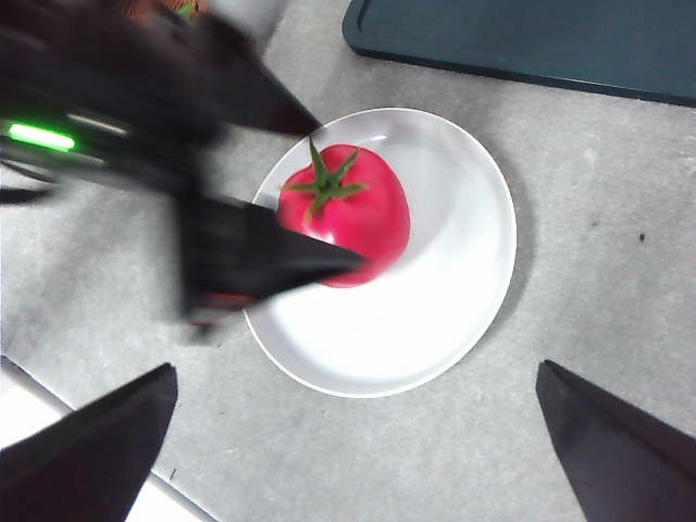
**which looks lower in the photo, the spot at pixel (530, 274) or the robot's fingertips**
The robot's fingertips.

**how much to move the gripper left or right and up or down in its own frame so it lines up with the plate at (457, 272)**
Right: 59 mm, then down: 39 mm.

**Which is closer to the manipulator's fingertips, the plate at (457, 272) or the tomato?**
The tomato.

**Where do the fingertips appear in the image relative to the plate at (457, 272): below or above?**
Below.

